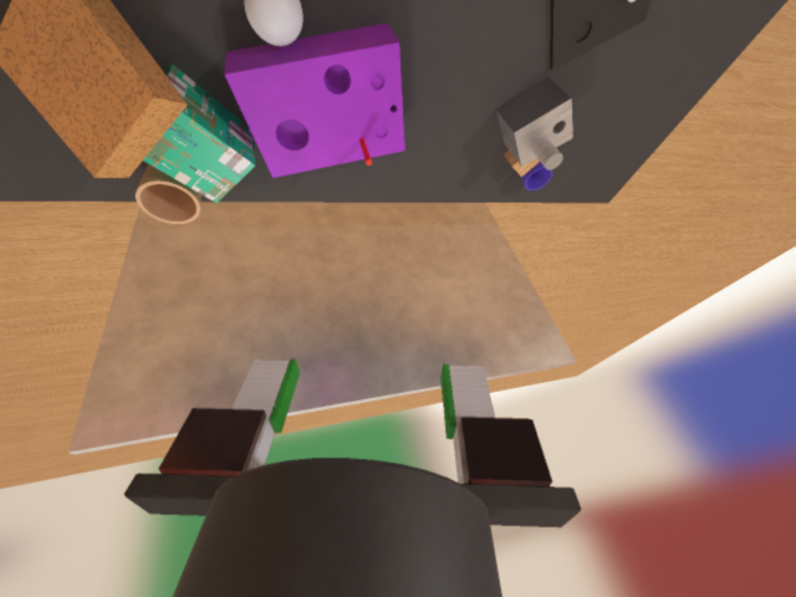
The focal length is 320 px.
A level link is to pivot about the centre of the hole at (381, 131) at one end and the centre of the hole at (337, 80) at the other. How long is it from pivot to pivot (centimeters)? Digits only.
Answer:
8.0
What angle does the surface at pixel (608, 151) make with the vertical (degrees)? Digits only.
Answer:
90
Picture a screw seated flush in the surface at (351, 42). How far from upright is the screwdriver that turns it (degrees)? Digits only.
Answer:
90
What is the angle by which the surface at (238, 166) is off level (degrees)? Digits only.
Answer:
0
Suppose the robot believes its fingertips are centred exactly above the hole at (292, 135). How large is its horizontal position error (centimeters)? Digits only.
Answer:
10.6
